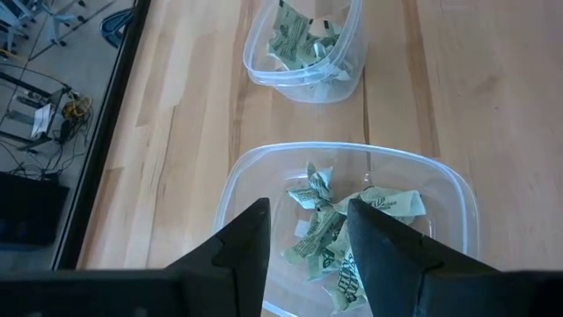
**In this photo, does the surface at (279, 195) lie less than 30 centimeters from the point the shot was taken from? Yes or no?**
Yes.

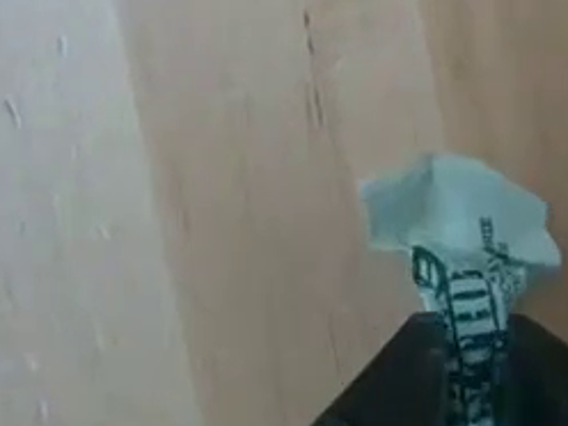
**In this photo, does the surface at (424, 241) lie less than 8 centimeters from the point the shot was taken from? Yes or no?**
No.

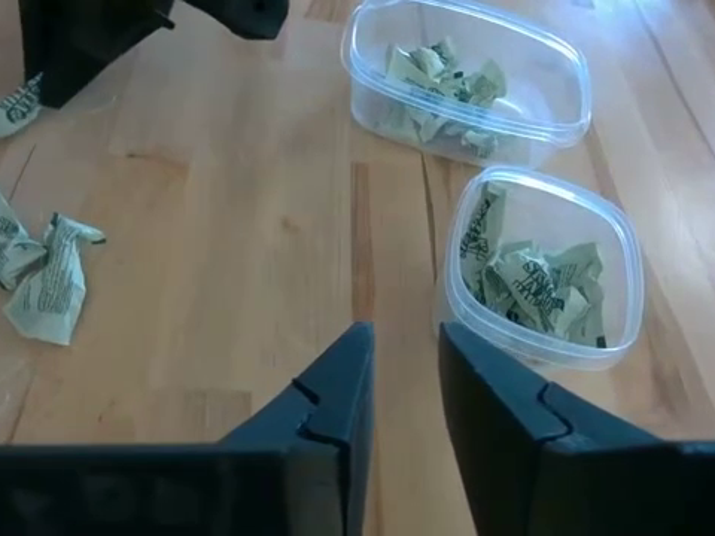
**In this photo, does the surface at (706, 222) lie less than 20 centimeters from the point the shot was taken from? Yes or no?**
No.

